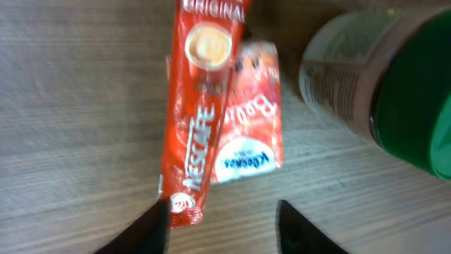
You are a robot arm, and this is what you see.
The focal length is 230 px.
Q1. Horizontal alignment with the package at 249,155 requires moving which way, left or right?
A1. Right

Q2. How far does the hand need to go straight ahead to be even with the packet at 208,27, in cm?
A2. 2.1 cm

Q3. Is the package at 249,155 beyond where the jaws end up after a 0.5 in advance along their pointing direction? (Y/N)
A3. Y

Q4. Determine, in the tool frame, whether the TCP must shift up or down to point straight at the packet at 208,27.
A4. Up

